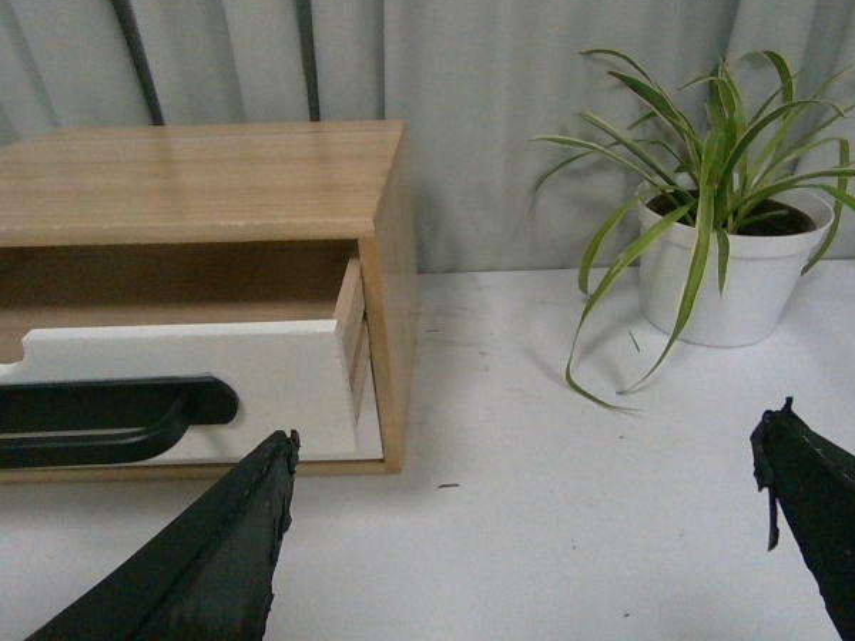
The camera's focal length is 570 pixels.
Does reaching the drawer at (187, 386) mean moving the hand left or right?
left
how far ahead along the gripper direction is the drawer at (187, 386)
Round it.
about 13 cm
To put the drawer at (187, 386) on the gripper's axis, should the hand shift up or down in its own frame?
down
